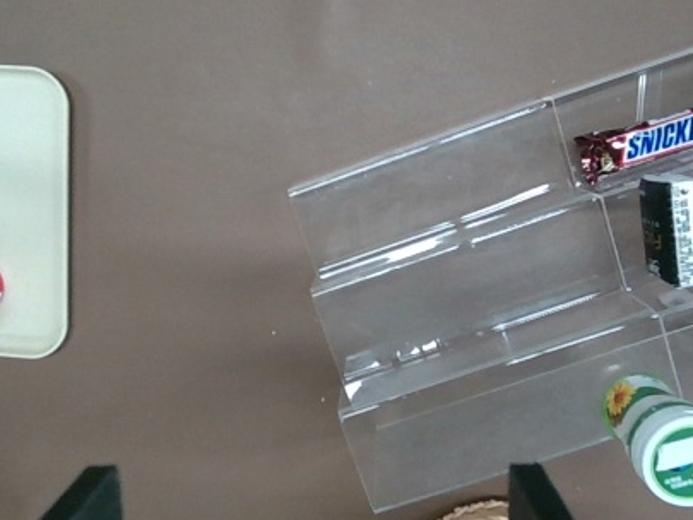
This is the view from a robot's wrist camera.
> Range to pixel (182,62)?
About 0.577 meters.
> Say the depth of pixel (235,165).
The depth is 0.589 meters.
> distance from camera to pixel (94,450)?
Approximately 0.647 meters.
> Is the separation between pixel (65,62) and the camera under 1.2 meters? Yes or no?
yes
> Tell me how far into the scene pixel (124,341) sits, measured from the camera.
0.624 meters from the camera.
